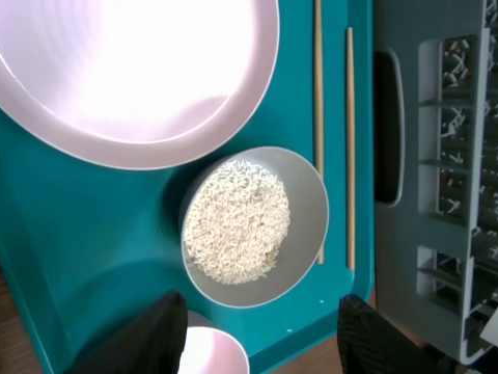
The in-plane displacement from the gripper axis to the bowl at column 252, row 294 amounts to 1 cm left and 12 cm down.
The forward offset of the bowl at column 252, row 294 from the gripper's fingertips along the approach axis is 13 cm.
